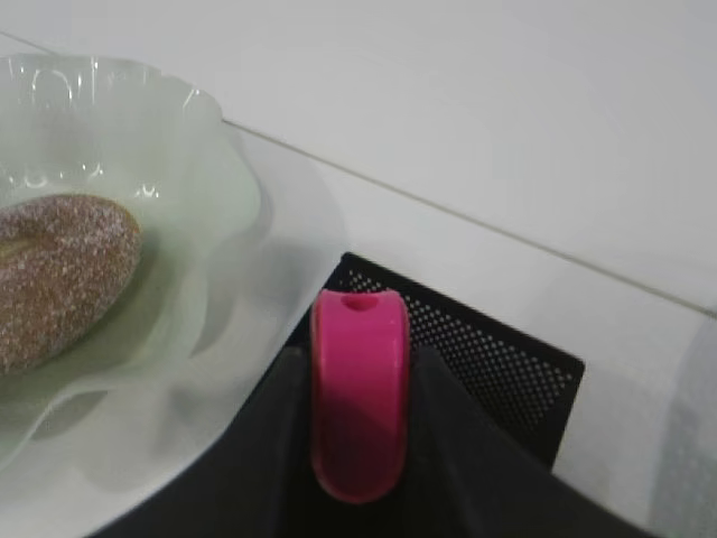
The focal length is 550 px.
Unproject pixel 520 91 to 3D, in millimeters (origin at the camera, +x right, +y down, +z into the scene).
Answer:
(108, -106, 373)

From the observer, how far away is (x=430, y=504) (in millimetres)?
88

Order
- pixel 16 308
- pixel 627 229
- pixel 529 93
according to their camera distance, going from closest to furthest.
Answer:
pixel 16 308, pixel 627 229, pixel 529 93

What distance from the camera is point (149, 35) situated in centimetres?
40.8

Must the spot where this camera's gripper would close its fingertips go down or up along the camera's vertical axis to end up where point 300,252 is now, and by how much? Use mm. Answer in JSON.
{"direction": "up", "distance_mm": 23}

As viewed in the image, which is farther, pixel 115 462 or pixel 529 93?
pixel 529 93

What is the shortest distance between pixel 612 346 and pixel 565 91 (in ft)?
0.62

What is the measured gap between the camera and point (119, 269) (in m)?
0.24

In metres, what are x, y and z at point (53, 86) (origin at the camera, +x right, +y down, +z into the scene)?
(-0.168, -0.088, 0.303)

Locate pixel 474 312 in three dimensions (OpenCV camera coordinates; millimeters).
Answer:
(31, 17, 148)

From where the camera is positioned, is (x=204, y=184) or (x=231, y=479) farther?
(x=204, y=184)

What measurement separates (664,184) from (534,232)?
3.52 inches

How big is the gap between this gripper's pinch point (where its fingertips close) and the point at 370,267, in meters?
0.04

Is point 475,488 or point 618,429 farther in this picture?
point 618,429

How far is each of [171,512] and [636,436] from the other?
22.9 cm

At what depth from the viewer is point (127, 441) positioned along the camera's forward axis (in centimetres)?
23.6

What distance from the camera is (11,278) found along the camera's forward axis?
0.700 ft

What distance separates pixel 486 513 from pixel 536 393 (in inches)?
3.25

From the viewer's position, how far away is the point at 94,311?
23.4cm

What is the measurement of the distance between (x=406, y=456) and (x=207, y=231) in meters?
0.19

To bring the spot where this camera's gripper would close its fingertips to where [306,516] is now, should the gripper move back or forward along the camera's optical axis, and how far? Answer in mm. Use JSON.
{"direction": "back", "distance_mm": 18}

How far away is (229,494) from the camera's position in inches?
2.66

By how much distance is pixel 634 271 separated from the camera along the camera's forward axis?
289mm

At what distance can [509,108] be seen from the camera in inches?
14.31

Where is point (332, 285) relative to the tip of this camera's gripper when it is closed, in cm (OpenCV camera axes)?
(-0.7, -1.5, 3.4)

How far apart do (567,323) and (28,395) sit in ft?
0.82

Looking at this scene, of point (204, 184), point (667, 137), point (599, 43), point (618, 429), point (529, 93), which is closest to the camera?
point (618, 429)
